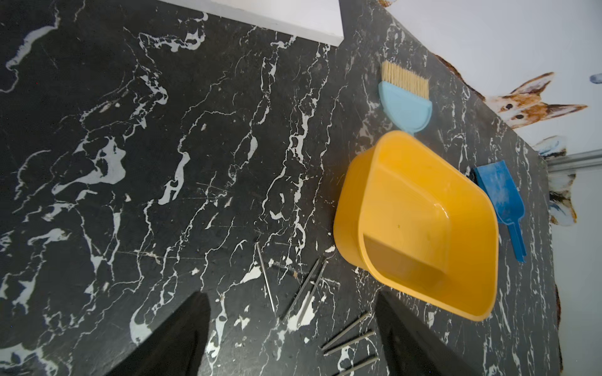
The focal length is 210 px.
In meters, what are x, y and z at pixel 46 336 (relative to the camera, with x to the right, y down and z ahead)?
(-0.179, 0.104, 0.152)

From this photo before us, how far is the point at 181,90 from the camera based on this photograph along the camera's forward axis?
213 millimetres

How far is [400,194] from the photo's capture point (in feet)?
1.02

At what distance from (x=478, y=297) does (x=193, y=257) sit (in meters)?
0.35

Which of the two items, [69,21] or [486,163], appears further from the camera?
[486,163]

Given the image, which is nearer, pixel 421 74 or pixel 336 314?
pixel 336 314

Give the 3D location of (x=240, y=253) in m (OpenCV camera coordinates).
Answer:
(-0.055, 0.066, 0.214)

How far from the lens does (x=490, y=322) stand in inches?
14.31

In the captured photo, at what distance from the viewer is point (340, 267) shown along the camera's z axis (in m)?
0.26

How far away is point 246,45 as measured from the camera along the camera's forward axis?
0.25 metres

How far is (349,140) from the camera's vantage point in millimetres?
295

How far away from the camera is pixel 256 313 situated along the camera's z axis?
0.695ft

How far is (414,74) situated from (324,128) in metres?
0.22

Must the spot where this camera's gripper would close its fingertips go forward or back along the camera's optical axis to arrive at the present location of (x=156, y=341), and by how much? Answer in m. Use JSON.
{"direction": "back", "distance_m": 0.031}

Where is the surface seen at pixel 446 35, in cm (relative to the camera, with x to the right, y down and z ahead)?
(30.1, -27.5, 41.6)

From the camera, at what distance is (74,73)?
18.0cm

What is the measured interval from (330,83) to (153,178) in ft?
0.80

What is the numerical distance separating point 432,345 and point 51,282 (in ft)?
0.80

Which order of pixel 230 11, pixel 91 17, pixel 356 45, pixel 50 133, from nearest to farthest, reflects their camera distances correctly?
1. pixel 50 133
2. pixel 91 17
3. pixel 230 11
4. pixel 356 45

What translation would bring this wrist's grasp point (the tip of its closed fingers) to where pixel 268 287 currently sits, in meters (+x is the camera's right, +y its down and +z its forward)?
(-0.027, 0.051, 0.124)

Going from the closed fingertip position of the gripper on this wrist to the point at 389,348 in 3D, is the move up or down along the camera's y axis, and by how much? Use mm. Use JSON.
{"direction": "down", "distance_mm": 25}

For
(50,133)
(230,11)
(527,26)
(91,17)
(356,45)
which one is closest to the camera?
(50,133)

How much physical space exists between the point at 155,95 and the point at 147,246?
0.437ft

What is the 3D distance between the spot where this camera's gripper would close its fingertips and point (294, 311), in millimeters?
154

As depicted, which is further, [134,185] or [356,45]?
[356,45]

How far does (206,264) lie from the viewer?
200 mm

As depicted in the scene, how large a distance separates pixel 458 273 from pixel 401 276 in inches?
3.87
